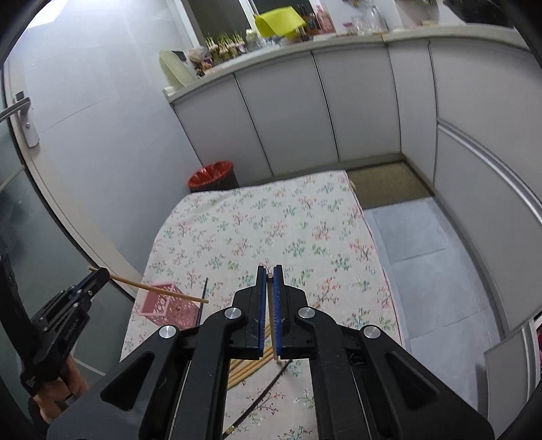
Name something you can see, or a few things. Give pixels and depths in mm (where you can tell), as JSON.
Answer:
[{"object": "black chopstick", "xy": [260, 398], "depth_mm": 235}, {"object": "glass door", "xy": [20, 189]}, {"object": "pink perforated holder", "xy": [159, 301], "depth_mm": 372}, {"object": "red bin", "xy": [212, 176]}]

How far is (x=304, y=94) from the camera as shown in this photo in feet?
2.920

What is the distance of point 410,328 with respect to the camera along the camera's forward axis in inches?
18.54

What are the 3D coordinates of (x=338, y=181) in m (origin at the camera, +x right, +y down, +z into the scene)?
(0.198, -0.117, 0.580)

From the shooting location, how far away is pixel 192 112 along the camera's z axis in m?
0.986

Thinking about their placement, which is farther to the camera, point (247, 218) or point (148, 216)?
point (148, 216)

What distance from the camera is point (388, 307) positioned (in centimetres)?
28.2

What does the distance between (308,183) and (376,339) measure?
23.01 inches

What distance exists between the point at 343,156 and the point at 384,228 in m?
0.512

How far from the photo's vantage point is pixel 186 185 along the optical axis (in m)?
1.043

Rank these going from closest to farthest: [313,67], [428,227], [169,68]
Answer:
[428,227]
[313,67]
[169,68]

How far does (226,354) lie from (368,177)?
1.191 metres

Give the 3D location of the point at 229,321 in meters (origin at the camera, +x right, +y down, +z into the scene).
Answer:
(-0.016, 0.039, 0.074)

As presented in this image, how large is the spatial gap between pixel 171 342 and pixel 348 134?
1.167 metres

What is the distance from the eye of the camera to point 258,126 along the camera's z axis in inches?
40.44

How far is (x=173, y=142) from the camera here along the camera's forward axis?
964mm

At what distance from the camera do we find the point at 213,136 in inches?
42.64

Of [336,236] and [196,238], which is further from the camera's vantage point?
[196,238]
